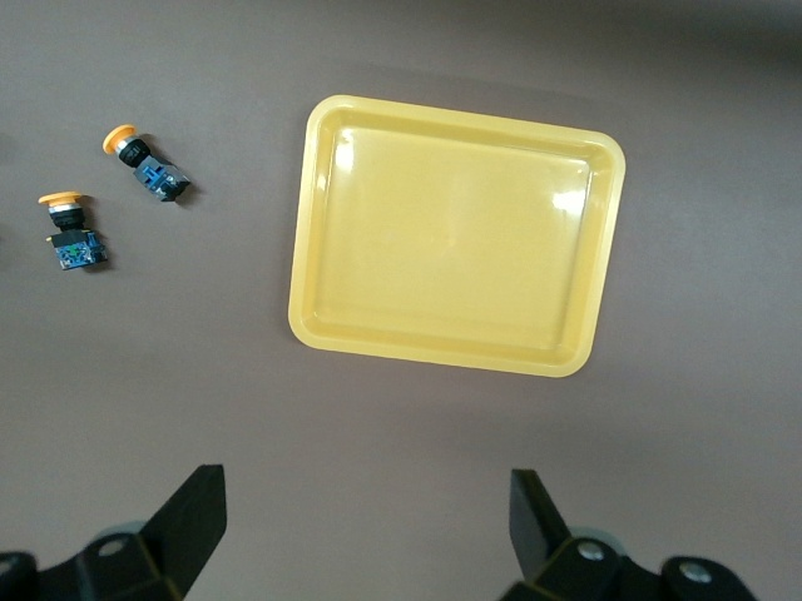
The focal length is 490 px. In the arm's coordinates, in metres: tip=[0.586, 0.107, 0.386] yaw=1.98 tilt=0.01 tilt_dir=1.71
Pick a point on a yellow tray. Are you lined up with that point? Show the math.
Yellow tray: at (455, 234)
Where the gripper would land: (387, 314)
Offset right in the image ≈ 0.078 m
Offset up in the image ≈ 0.088 m
Image right, in the arm's axes = (cos(yaw), sin(yaw)) = (cos(1.98), sin(1.98)) = (-0.398, 0.917)
Image up, in the arm's axes = (-sin(yaw), cos(yaw)) = (-0.917, -0.398)
Move = offset right × image right + offset up × image up = 0.078 × (-0.398, 0.917) + 0.088 × (-0.917, -0.398) = (-0.112, 0.037) m
Target = tip + move = (0.586, 0.107) + (-0.112, 0.037) = (0.474, 0.144) m
Length of the move = √((-0.112)² + 0.037²) = 0.118 m
Lined up (within 0.02 m)? 0.118 ≥ 0.02, so no
